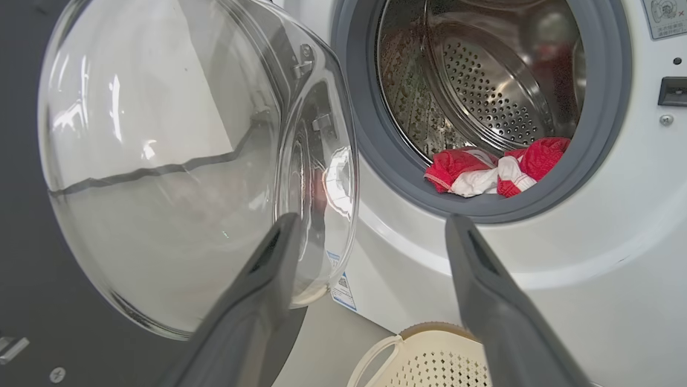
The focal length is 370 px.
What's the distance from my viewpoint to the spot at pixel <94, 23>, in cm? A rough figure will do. 20 centimetres from the camera.
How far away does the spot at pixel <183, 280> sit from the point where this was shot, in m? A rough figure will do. Its depth is about 0.24 metres.
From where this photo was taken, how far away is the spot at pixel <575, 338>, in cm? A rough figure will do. 39 centimetres from the camera.
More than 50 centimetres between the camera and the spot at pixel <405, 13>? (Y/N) Y
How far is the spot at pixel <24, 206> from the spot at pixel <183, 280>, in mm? 96 millimetres
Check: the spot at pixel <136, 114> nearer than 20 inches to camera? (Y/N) Y
